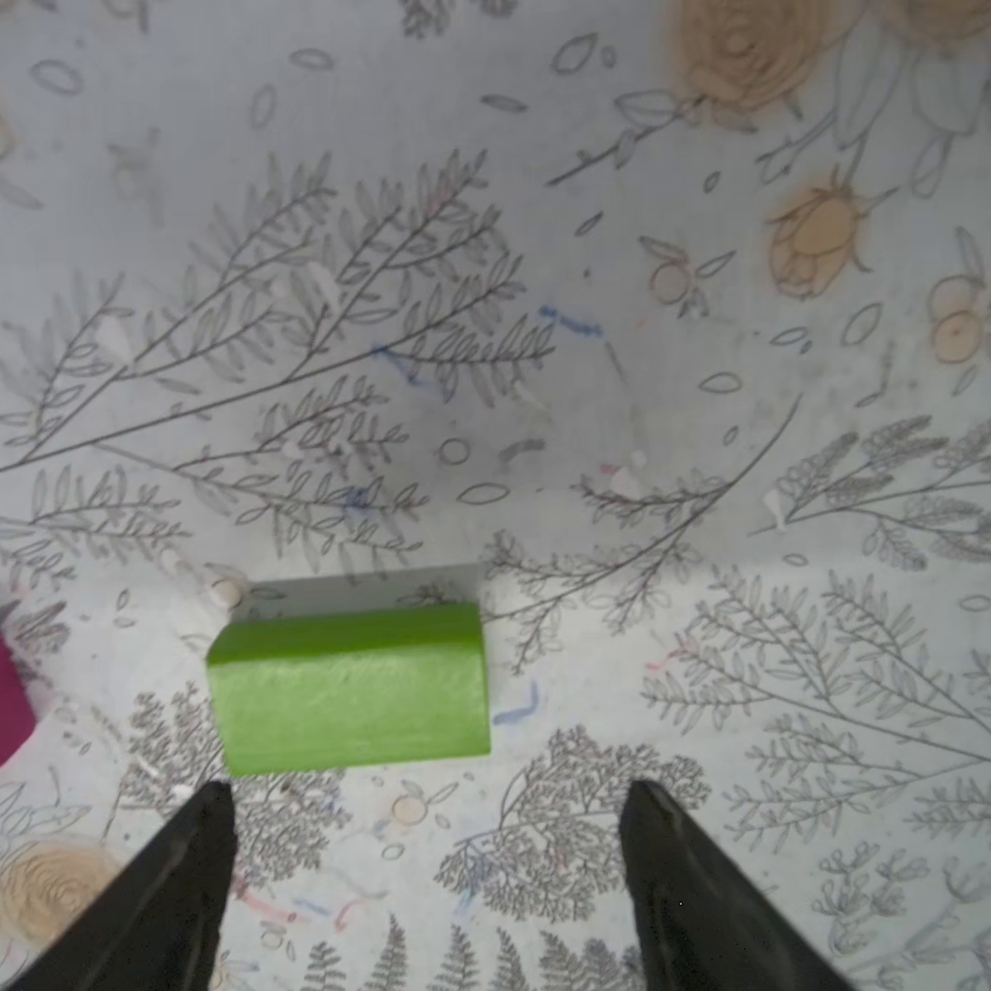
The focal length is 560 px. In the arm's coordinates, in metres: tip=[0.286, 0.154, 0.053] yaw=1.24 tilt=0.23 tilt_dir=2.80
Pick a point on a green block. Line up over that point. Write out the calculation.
Green block: at (367, 686)
Where the gripper would land: (431, 711)
Error right in the picture ≈ -0.015 m
Error up in the picture ≈ 0.006 m
Picture right, in the arm's axes = (cos(yaw), sin(yaw)) = (cos(1.24), sin(1.24)) = (0.325, 0.946)
Picture up, in the arm's axes = (-sin(yaw), cos(yaw)) = (-0.946, 0.325)
Move = error right · picture right + error up · picture up = -0.015 · (0.325, 0.946) + 0.006 · (-0.946, 0.325) = (-0.011, -0.012) m
Goal = tip + move = (0.286, 0.154) + (-0.011, -0.012) = (0.275, 0.142) m
Distance to move = √((-0.011)² + (-0.012)²) = 0.016 m
Already lined up (within 0.02 m)? 0.016 < 0.02, so yes
